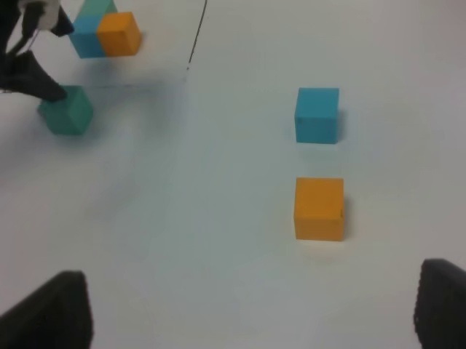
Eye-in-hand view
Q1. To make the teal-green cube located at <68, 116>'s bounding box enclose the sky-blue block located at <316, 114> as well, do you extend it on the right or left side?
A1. right

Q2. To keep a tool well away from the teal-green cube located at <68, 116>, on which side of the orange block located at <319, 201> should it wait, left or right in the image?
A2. right

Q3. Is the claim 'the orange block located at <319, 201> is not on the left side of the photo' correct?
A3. yes

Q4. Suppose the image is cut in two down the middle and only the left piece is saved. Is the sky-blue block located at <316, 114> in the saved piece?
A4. no

